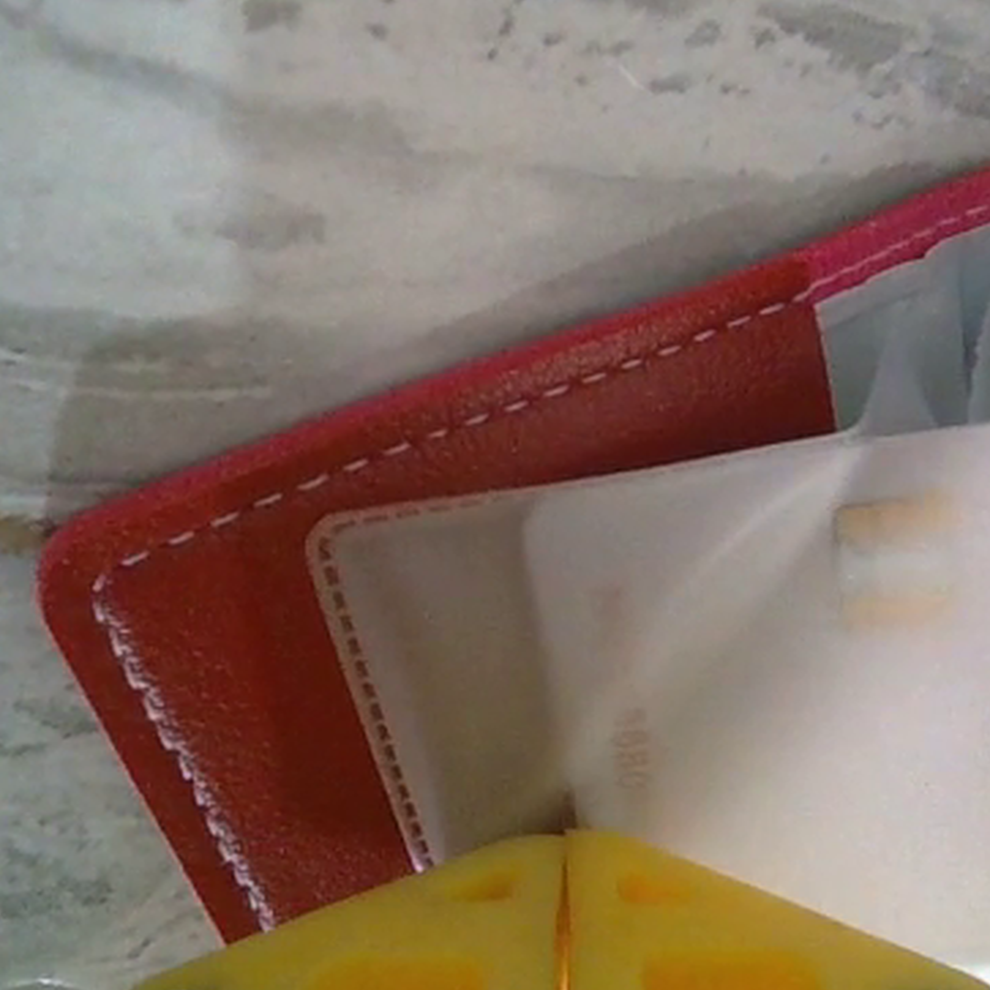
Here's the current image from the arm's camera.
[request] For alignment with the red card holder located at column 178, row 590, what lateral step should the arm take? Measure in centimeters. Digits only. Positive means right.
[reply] -2.5
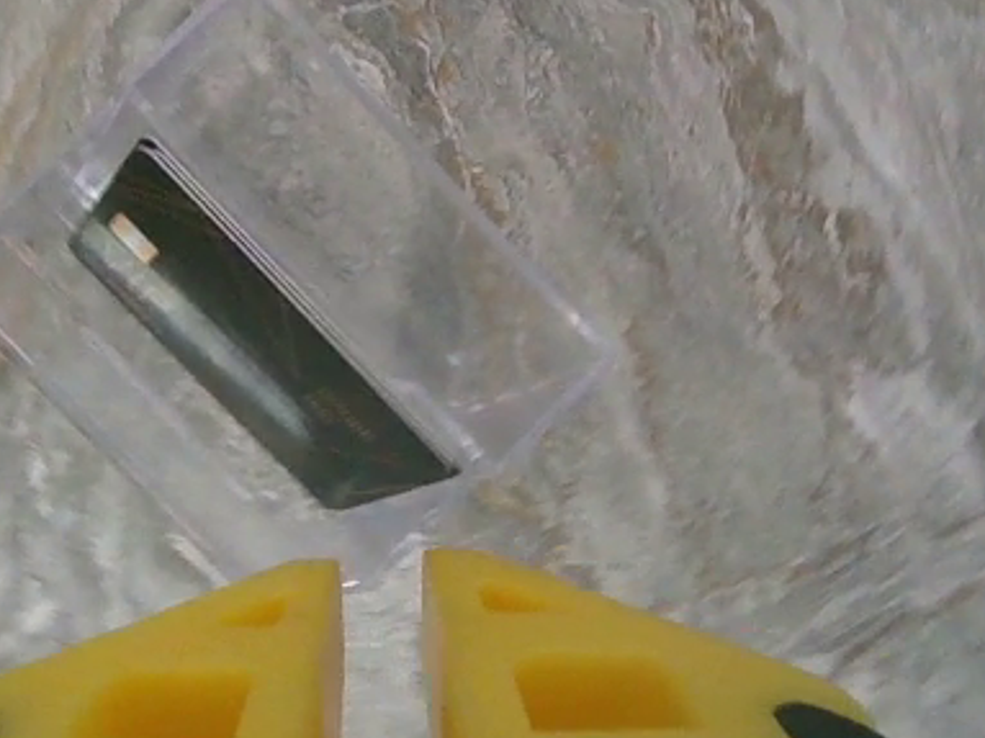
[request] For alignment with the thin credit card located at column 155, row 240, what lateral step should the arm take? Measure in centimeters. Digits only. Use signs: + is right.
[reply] -4.5
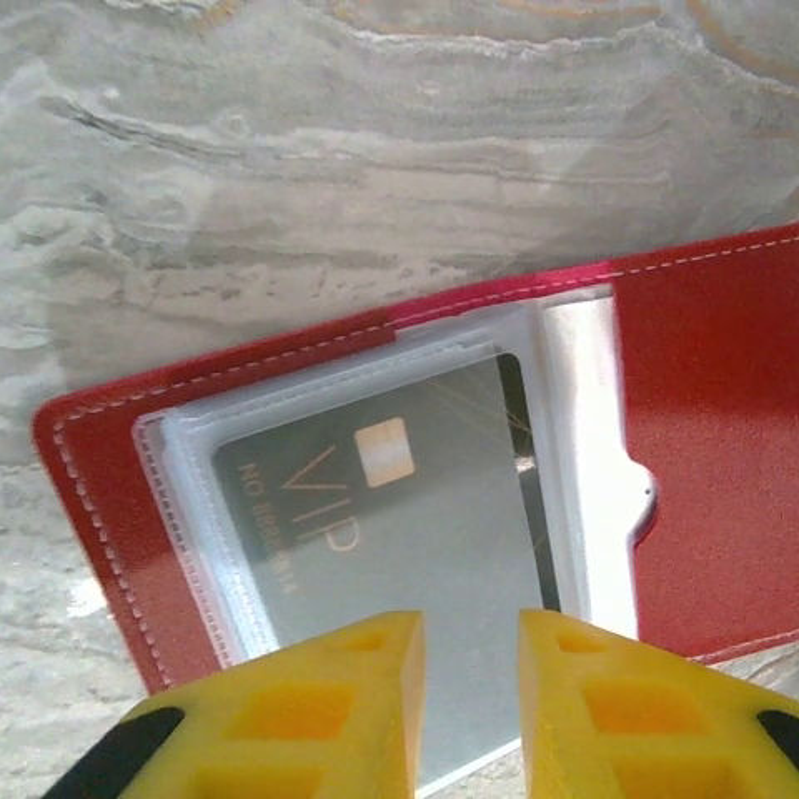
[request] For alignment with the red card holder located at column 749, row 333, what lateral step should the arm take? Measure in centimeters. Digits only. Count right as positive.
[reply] 5.8
